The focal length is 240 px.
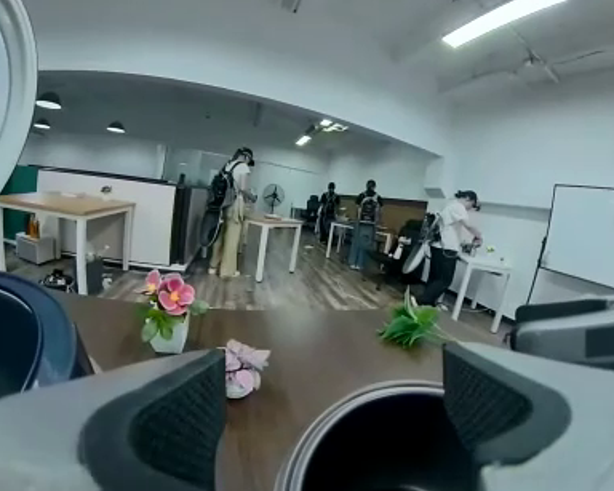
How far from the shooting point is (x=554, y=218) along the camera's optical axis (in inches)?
65.35

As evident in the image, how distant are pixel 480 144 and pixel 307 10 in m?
2.876

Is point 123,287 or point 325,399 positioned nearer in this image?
point 325,399

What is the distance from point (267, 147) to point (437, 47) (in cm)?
384.4

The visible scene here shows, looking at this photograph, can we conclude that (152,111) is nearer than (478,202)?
No

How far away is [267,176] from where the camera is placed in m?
5.243

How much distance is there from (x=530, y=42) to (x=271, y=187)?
5027 mm

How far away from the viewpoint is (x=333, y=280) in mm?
3310

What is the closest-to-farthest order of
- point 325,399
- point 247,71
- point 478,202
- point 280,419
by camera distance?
1. point 280,419
2. point 325,399
3. point 247,71
4. point 478,202

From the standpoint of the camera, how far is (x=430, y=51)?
227.4 centimetres

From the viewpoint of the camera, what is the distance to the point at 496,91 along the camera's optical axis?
90.53 inches

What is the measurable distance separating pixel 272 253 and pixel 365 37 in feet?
11.994

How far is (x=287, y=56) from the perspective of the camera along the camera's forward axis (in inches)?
93.50

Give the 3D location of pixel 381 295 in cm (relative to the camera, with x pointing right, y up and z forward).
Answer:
(93.8, -64.4, 296.3)

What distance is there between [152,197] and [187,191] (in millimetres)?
378

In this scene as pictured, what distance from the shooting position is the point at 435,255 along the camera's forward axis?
2.461 m

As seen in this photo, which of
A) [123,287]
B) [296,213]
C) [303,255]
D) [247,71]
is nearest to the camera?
[123,287]

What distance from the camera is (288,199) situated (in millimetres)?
5448

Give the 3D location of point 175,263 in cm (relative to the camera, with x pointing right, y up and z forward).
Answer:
(-150.4, -21.1, 262.7)

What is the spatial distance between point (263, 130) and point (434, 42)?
385.5 cm

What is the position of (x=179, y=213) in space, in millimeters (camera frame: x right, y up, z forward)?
(-1398, 335, 2518)

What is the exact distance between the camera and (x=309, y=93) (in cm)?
255.1

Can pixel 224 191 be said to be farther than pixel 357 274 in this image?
No
